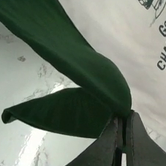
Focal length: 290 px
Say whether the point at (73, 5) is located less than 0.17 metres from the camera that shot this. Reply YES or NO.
NO
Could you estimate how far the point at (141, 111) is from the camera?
about 0.551 metres
